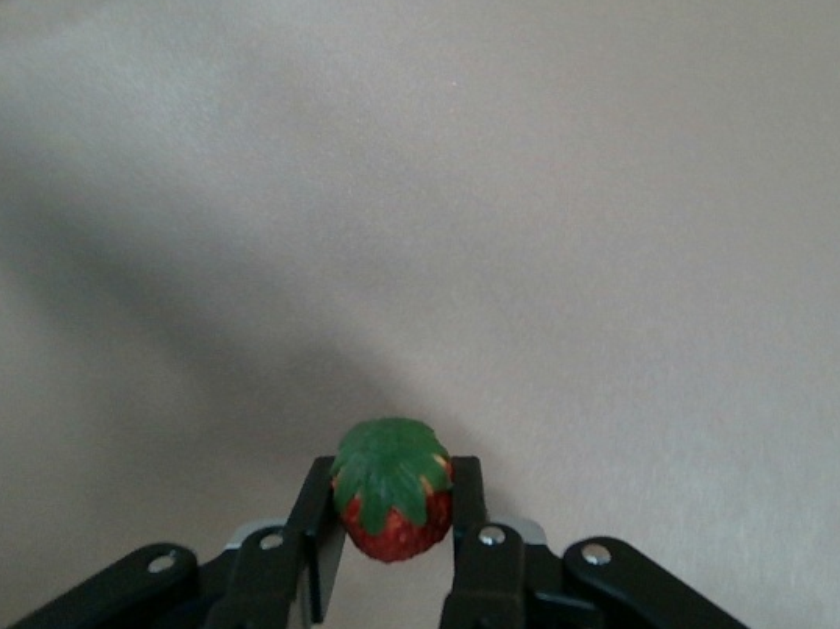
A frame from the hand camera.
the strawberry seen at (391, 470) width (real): 2.6 centimetres
